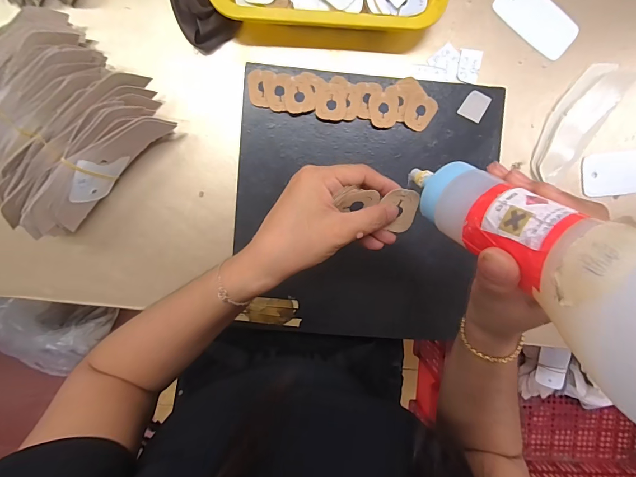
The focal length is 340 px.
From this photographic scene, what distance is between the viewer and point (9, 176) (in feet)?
1.125

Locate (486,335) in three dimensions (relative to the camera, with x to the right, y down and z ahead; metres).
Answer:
(0.126, 0.072, 0.252)

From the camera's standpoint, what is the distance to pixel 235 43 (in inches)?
15.61

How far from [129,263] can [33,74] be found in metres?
0.214

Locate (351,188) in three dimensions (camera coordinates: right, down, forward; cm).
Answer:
(2.5, -3.7, 25.1)

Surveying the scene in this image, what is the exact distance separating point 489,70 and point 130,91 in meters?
0.411

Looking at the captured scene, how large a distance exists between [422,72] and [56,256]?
1.622 ft

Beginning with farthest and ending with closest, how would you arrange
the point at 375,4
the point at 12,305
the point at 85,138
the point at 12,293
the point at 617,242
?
the point at 12,305, the point at 12,293, the point at 375,4, the point at 85,138, the point at 617,242

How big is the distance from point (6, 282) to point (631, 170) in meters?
0.779

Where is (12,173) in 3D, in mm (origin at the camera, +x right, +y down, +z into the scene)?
(-310, -66, 341)

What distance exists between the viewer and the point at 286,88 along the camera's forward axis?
37.2 centimetres

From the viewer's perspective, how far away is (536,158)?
0.410 m

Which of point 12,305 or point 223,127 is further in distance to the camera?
point 12,305

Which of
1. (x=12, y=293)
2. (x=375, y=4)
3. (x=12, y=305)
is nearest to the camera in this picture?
(x=375, y=4)

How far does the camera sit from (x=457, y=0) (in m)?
0.399

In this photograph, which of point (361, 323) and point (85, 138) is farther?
point (361, 323)

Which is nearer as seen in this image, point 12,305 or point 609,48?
point 609,48

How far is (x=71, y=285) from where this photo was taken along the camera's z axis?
0.423 m

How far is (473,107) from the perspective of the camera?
0.386 meters

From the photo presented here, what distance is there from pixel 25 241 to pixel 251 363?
305 millimetres

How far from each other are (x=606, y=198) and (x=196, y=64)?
1.737 feet

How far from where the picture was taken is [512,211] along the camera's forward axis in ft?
0.555

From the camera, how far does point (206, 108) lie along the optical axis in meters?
0.403
